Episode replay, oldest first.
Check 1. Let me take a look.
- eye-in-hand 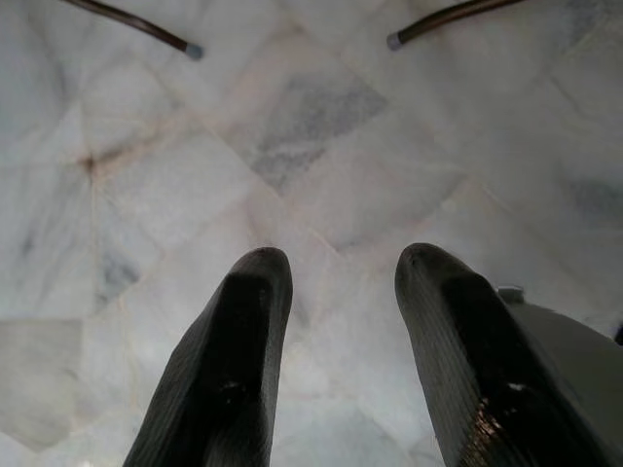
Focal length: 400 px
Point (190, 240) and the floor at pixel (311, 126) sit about 31 cm from each other.
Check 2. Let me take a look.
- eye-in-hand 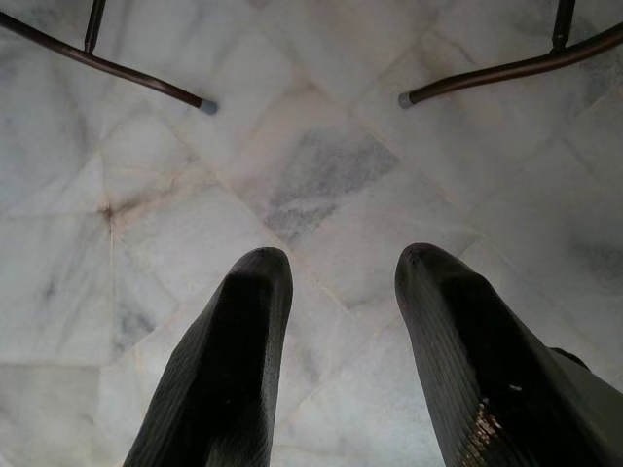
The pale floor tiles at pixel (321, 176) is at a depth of 73 cm.
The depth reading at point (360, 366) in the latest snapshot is 67 cm.
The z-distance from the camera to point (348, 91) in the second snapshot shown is 74 cm.
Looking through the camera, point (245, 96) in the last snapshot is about 80 cm away.
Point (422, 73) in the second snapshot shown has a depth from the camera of 72 cm.
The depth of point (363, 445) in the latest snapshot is 66 cm.
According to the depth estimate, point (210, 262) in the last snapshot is 77 cm from the camera.
